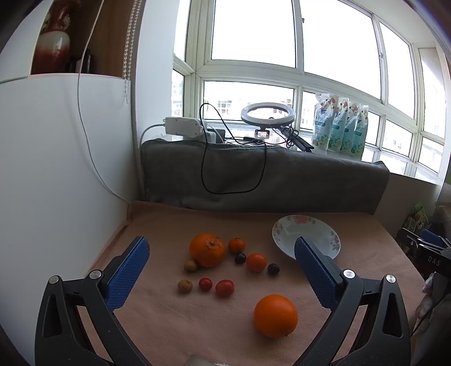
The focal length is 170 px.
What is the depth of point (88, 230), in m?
0.269
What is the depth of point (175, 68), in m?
0.738
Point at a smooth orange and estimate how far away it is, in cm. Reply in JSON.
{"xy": [275, 315], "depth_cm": 17.9}
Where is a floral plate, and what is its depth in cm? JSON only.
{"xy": [287, 230], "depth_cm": 41.3}
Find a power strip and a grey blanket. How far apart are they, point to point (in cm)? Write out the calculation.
Power strip: pixel (183, 126), depth ≈ 43.4 cm
Grey blanket: pixel (282, 177), depth ≈ 42.6 cm
Gap in the image plane ≈ 29.0 cm
Depth gap = 43.4 − 42.6 = 0.8 cm
Distance = √(gap in the image plane² + depth gap²) = √(29.0² + 0.8²) = 29.0 cm
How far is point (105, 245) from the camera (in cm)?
32.5
